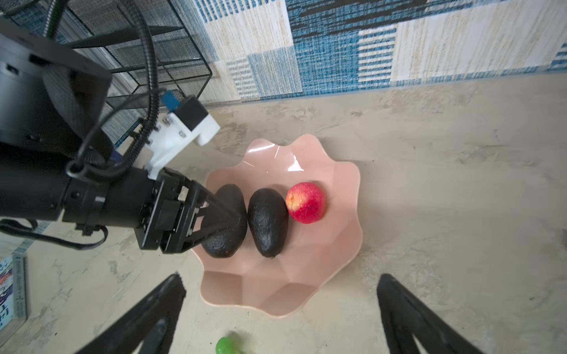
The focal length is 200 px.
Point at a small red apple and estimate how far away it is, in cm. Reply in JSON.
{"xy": [306, 199], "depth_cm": 28.8}
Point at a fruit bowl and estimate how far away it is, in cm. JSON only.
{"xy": [272, 285], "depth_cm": 24.8}
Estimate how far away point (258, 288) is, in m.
0.246
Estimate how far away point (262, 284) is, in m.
0.252
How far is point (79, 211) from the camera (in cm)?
16.3
